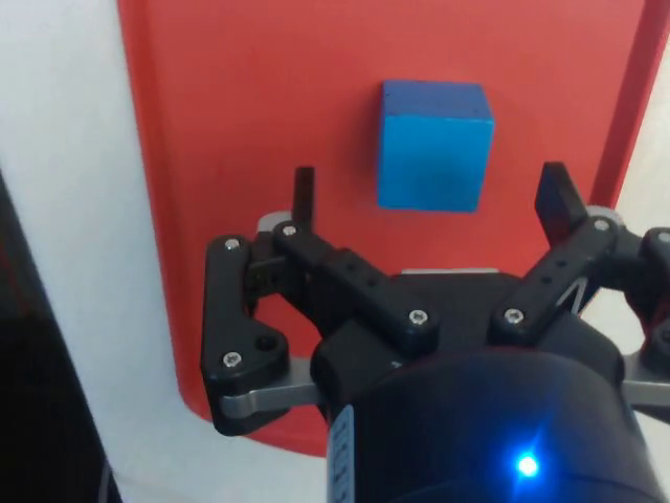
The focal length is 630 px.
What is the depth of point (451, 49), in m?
0.32
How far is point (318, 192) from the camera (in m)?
0.37
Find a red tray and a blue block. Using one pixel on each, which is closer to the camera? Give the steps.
Red tray: pixel (252, 89), depth ≈ 33.4 cm
Blue block: pixel (436, 138), depth ≈ 26.1 cm
Comparison: 26.1 < 33.4
Closer to the camera: blue block
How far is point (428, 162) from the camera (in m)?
0.27
